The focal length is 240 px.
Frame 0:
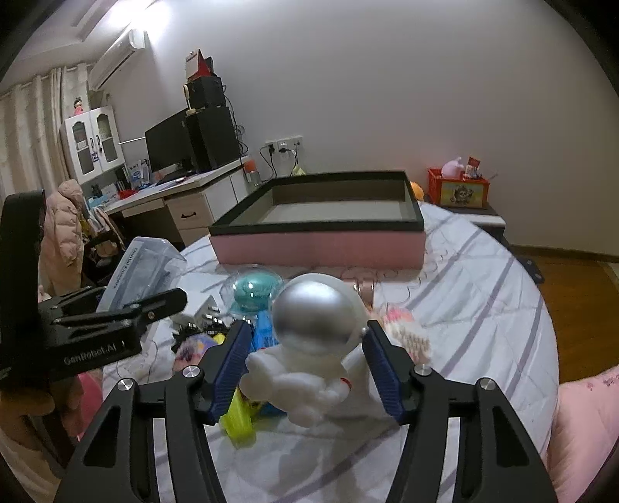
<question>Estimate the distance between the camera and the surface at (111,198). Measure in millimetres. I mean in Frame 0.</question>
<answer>1548</answer>
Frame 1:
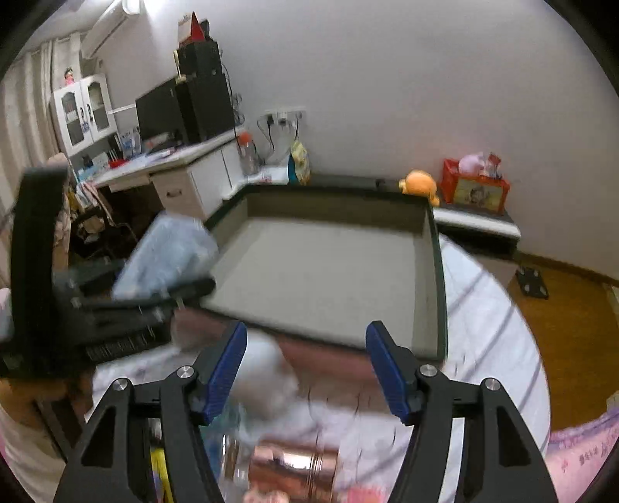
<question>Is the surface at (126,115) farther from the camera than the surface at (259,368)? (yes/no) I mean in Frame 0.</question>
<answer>yes</answer>
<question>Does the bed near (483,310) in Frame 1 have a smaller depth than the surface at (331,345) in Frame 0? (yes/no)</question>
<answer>no</answer>
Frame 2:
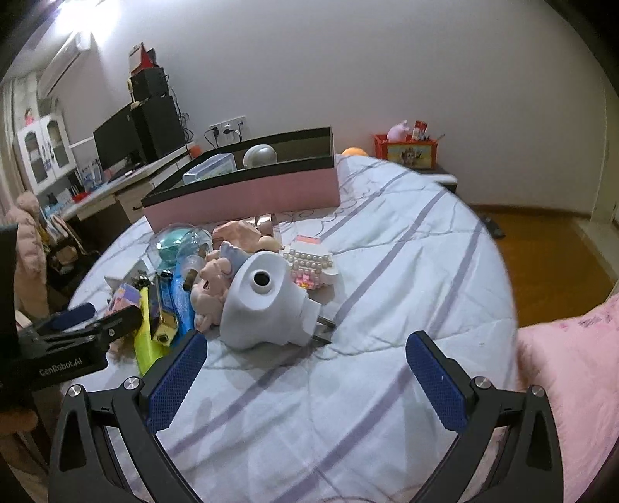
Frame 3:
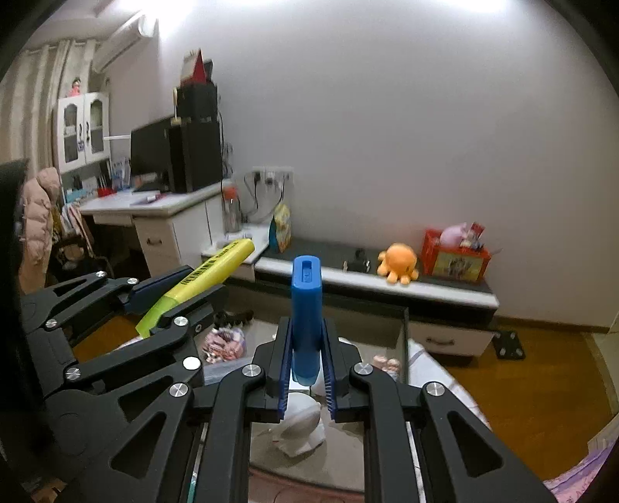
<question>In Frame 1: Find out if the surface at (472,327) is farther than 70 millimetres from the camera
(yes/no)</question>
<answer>yes</answer>
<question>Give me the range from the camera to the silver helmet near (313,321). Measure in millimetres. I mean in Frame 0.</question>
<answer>82</answer>
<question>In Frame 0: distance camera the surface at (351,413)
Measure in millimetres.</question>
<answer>130</answer>
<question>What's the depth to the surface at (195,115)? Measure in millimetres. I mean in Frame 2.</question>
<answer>1148</answer>
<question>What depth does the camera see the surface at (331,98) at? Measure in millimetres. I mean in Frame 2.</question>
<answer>1066</answer>
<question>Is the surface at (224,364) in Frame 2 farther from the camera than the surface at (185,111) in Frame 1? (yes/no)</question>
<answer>no</answer>
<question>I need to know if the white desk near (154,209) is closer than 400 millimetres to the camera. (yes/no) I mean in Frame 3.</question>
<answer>no</answer>
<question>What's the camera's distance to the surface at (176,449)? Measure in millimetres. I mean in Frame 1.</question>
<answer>40</answer>
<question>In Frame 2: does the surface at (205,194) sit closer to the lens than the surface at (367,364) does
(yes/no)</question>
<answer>no</answer>
